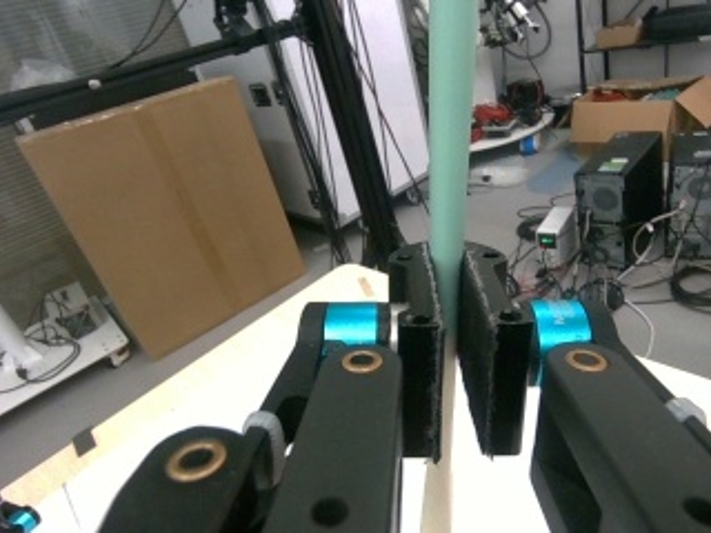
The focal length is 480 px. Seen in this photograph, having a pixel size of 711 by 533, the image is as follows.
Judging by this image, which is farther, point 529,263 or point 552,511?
point 529,263

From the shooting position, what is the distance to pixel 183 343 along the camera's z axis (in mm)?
2000

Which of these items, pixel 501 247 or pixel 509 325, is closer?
pixel 509 325

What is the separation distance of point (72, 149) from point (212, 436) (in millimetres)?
1861

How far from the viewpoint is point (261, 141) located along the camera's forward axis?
2448mm

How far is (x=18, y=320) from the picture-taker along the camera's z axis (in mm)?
2232

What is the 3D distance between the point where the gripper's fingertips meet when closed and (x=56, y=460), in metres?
0.652

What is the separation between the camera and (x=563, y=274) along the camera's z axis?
1.705 m

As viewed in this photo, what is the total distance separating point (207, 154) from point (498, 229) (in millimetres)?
1274

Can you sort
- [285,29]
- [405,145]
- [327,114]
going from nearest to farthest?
[285,29] → [327,114] → [405,145]

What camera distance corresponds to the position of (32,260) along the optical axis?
7.317ft

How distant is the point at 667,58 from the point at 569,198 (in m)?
1.259

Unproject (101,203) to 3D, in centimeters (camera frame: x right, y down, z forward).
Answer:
(-86.8, -21.7, 172.1)

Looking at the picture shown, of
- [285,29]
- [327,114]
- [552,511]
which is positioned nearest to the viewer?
[552,511]

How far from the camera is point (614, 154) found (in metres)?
1.604

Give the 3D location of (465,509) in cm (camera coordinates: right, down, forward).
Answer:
(8.7, 19.1, 37.3)

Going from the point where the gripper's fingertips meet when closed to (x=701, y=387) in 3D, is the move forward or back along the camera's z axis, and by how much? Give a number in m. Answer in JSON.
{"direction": "forward", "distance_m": 0.306}

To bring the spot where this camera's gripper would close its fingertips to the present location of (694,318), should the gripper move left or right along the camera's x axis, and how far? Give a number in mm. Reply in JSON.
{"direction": "right", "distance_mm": 989}

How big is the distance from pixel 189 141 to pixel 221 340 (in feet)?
2.551

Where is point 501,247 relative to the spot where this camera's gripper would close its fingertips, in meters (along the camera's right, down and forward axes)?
(0.603, -0.087, 1.903)

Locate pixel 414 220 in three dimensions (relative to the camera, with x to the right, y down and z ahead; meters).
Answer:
(0.308, -0.236, 2.487)

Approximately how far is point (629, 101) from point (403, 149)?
114.7 cm

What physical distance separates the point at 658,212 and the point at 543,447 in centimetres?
196.3

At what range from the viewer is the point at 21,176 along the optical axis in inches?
84.36

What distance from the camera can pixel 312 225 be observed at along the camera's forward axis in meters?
2.563

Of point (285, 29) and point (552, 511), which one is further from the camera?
point (285, 29)

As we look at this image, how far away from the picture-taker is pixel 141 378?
6.071ft
